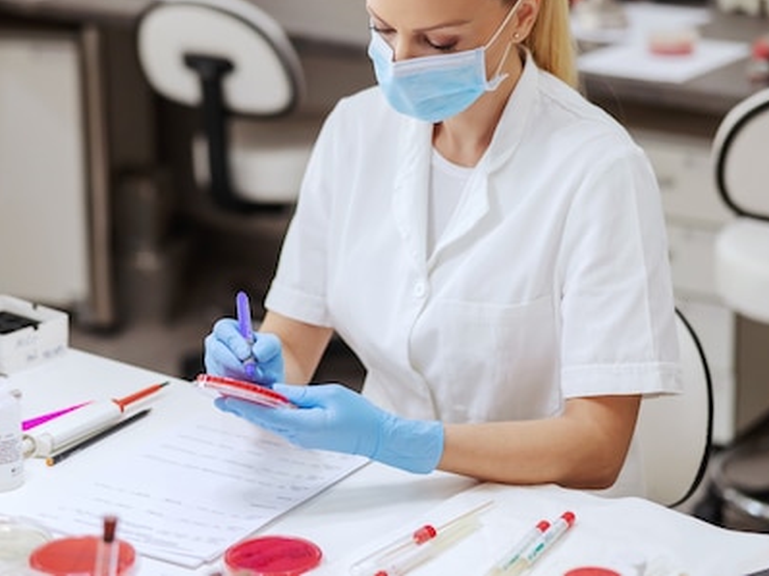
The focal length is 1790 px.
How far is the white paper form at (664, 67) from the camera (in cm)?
322.5
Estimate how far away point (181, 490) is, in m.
1.718
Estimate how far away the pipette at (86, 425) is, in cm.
181.7
